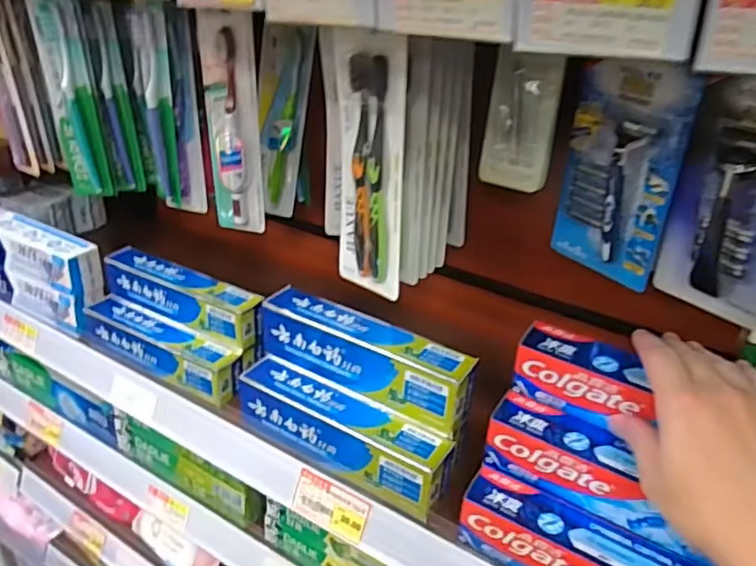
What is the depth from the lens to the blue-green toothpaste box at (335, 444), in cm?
49.9
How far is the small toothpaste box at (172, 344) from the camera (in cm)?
59.8
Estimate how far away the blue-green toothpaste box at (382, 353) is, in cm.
50.4
